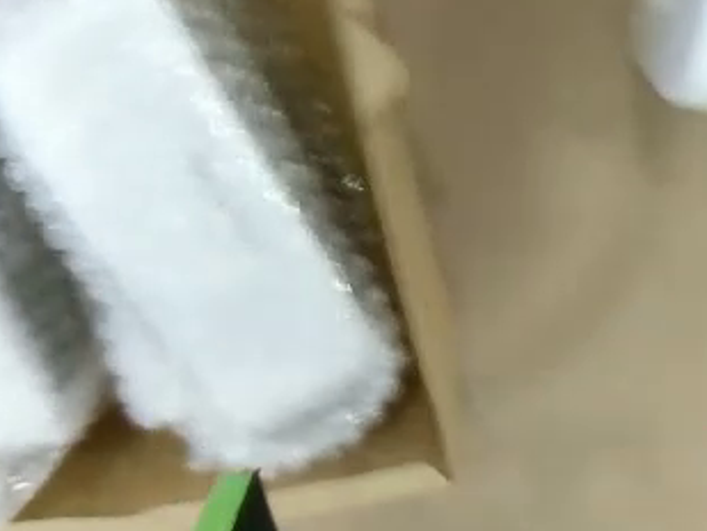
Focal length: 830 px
Q1. What distance separates the box wall located at [396, 209] from the camera (metres)? Return JSON.
A1. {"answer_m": 0.199}

Q2. What's the 3D distance the surface at [250, 426] to the surface at [616, 282] (metres)? Return JSON.
A2. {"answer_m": 0.146}

Q3. What is the depth value of the surface at [561, 397] (metres)? Return JSON.
A3. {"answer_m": 0.321}

Q4. depth of the surface at [616, 282]
Use metres. Return JSON.
A4. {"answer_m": 0.291}

Q5. What is the depth value of the surface at [557, 223] (metres)? Return JSON.
A5. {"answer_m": 0.281}

Q6. Would the surface at [682, 422] be farther from the viewpoint than the surface at [250, 426]? Return JSON.
A6. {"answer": true}

Q7. Of the surface at [83, 90] and the surface at [419, 488], which lies nearer to the camera? Return JSON.
A7. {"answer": "surface at [83, 90]"}

Q8. How far do you reckon the box wall located at [396, 209] is from the surface at [83, 90] (metres)? Return JSON.
A8. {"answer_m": 0.080}

